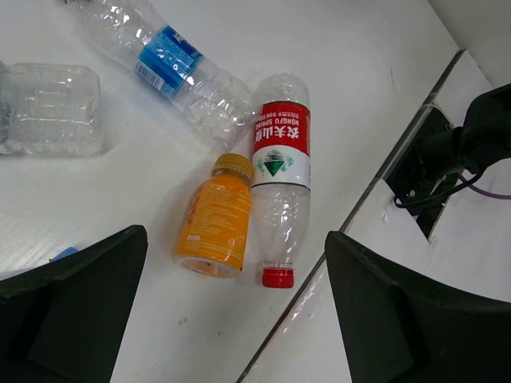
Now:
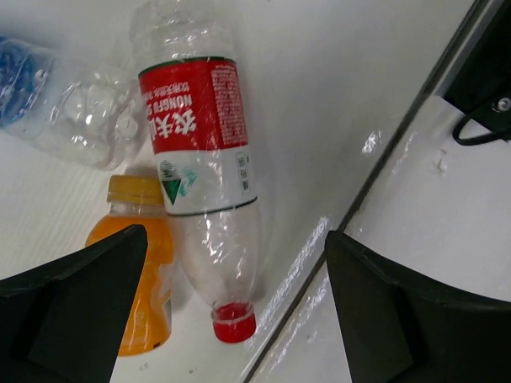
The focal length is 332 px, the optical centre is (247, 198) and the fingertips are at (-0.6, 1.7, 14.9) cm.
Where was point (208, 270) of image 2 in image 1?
[271, 227]
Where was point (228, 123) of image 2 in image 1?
[308, 144]
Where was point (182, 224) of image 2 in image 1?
[275, 189]
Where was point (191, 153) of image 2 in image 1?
[293, 149]
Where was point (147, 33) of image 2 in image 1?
[272, 86]
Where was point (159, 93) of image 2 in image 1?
[281, 114]
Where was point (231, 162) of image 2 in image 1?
[307, 164]
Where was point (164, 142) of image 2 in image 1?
[278, 139]
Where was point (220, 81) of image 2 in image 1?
[309, 122]
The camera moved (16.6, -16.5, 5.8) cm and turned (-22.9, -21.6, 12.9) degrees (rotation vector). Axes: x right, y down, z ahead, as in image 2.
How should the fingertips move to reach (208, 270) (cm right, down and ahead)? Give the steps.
Same point in image 1: (271, 227)
Lens distortion: small
Corrected for the turn = (271, 227) rotated by (22.9, 21.6, -12.9) degrees = (403, 62)
Parallax in y = 62 - 270 = -208 px
Pixels from centre = 62 - 198 = -136 px
Depth = (focal length * move down - pixels from centre * move ahead) / parallax = (332 * (-16.5) - (-136) * 5.8) / (-208) = (-5478 - (-788.8)) / (-208) = -4689.2 / (-208) = 22.5 cm
Right of the camera = (x - centre x) * depth / focal length = (208 - 247) * 22.5 / 332 = -2.6 cm
Down from the camera = (y - centre y) * depth / focal length = (270 - 198) * 22.5 / 332 = 4.9 cm
Offset = (right, down, depth) - fingertips = (-2.6, 4.9, 22.5) - (-0.6, 1.7, 14.9) = (-2.0, 3.2, 7.6) cm
If I closed now, would that point be between the fingertips? no
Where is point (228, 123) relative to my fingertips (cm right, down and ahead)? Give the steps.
Same point in image 1: (308, 144)
Lens distortion: small
Corrected for the turn = (308, 144) rotated by (22.9, 21.6, -12.9) degrees = (445, -72)
Parallax in x = 445 - 228 = 217 px
Pixels from centre = 445 - 247 = 198 px
Depth = (focal length * move right - pixels from centre * move ahead) / parallax = (332 * 16.6 - 198 * 5.8) / 217 = (5511.2 - 1148.4) / 217 = 4362.8 / 217 = 20.1 cm
Right of the camera = (x - centre x) * depth / focal length = (228 - 247) * 20.1 / 332 = -1.2 cm
Down from the camera = (y - centre y) * depth / focal length = (123 - 198) * 20.1 / 332 = -4.5 cm
Offset = (right, down, depth) - fingertips = (-1.2, -4.5, 20.1) - (-0.6, 1.7, 14.9) = (-0.6, -6.2, 5.2) cm
If I closed now, would that point be between the fingertips? no
